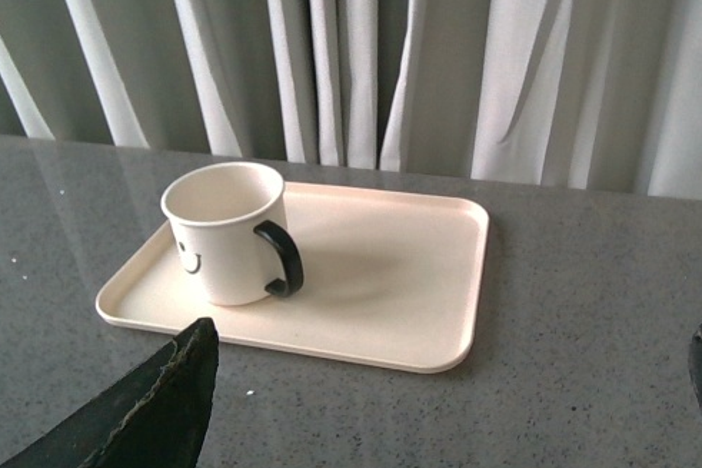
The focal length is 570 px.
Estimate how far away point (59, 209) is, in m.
0.599
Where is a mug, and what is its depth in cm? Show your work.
Position in the image: (225, 202)
Opposite edges: (216, 165), (246, 302)
Size in the image = sqrt((246 - 216)^2 + (302 - 165)^2) = 140 px
Real size ≈ 12.0 cm
Distance = focal length * real size / size in the image = 570 * 12.0 / 140 = 48.9 cm
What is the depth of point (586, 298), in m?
0.468
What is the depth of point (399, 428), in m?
0.365
